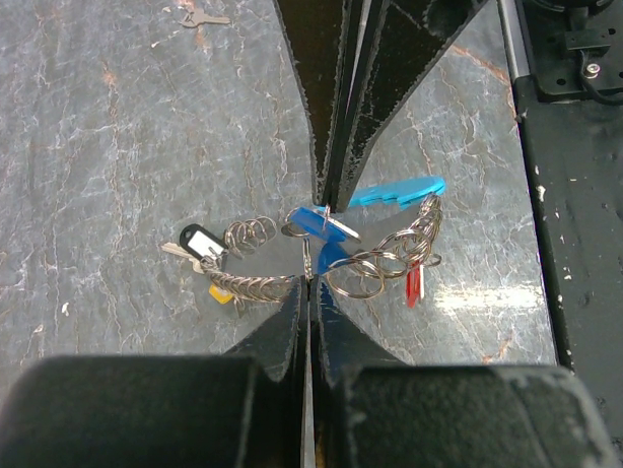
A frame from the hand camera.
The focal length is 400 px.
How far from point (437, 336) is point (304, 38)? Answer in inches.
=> Around 8 in
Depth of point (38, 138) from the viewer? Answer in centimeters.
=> Around 39 cm
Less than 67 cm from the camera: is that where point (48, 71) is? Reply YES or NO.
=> YES
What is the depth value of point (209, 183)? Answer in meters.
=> Around 0.33 m
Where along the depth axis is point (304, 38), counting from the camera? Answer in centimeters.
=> Around 8 cm
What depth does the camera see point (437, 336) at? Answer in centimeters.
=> Around 25 cm
